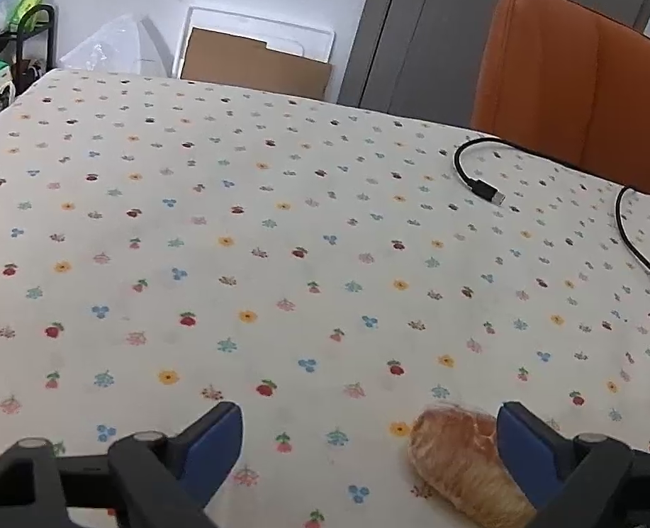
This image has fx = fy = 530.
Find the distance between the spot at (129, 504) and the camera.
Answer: Approximately 7.5 centimetres.
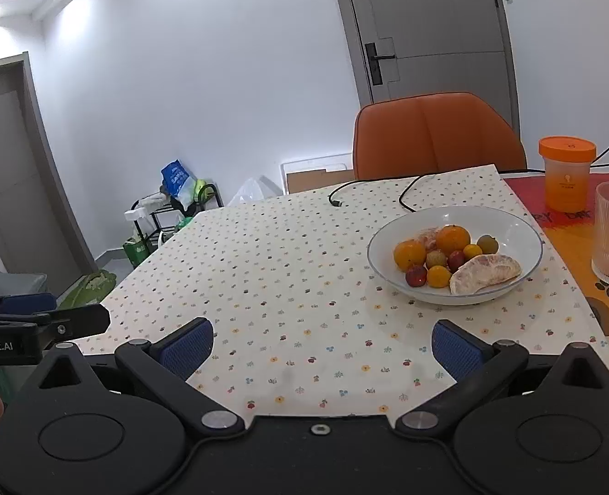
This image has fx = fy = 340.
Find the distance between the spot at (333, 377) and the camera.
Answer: Approximately 29.0 centimetres.
